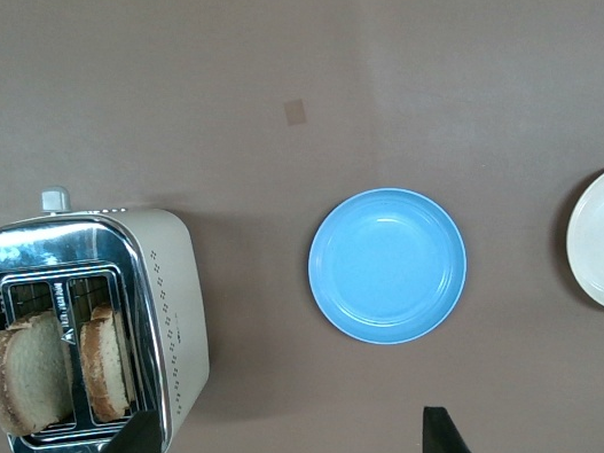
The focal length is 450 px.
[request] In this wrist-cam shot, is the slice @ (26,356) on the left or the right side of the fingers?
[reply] Going by the photo, left.
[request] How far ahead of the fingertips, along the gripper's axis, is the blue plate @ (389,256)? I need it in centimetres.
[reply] It's 41.1 cm.
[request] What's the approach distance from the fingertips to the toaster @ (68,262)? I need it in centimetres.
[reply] About 22.6 cm.
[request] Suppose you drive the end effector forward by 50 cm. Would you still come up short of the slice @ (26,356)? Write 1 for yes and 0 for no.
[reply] 0
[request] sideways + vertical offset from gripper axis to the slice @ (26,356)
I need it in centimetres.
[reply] Aligning the claw with the slice @ (26,356) in the tool frame takes 24.5 cm to the left and 4.9 cm down.
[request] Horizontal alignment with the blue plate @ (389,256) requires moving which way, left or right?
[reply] Easy: right.
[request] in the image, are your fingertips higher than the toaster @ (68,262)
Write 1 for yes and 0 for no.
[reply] 0.
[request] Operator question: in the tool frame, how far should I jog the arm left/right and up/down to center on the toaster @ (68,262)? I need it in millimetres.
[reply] The gripper should go 213 mm to the left and 31 mm up.
